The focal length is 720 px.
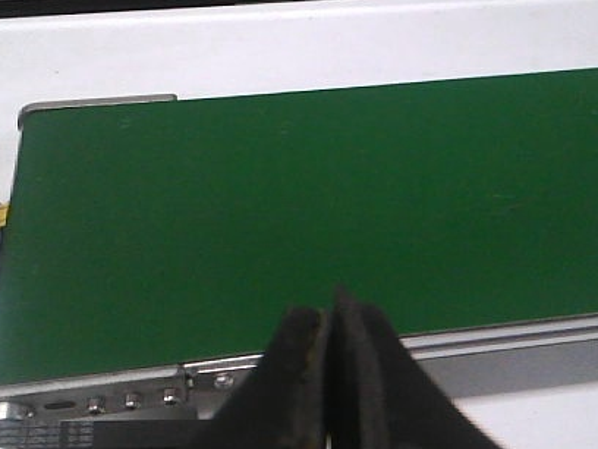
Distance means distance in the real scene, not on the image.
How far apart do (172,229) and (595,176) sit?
0.677ft

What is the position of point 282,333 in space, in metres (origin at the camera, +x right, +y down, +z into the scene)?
(-0.002, 0.016, 0.107)

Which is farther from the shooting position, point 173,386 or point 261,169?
point 261,169

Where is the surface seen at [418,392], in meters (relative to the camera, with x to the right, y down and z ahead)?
(0.015, 0.020, 0.088)

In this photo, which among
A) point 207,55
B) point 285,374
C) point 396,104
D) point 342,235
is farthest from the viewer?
point 207,55

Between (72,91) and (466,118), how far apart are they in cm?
26.2

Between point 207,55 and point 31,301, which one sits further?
point 207,55

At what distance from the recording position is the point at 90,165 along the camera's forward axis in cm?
35.3

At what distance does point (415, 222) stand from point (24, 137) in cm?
19.8

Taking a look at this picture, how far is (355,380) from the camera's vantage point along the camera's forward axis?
98 millimetres

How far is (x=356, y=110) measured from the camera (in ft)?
1.233

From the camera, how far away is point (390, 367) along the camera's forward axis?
0.313 feet

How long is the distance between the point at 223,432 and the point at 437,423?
23mm

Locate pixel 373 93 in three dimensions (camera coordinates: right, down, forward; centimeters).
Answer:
(4.0, -7.1, 38.3)

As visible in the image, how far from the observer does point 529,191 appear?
344 millimetres

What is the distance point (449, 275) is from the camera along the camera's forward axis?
31.6 centimetres

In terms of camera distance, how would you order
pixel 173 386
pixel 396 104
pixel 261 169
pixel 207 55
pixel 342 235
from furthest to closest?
1. pixel 207 55
2. pixel 396 104
3. pixel 261 169
4. pixel 342 235
5. pixel 173 386

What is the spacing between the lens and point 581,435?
345 mm

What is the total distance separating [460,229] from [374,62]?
20.6 cm

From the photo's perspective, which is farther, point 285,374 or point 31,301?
point 31,301

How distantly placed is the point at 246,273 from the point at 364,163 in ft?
0.276

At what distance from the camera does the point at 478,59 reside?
19.72 inches

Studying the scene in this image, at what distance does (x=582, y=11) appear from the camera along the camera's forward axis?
53.3 centimetres
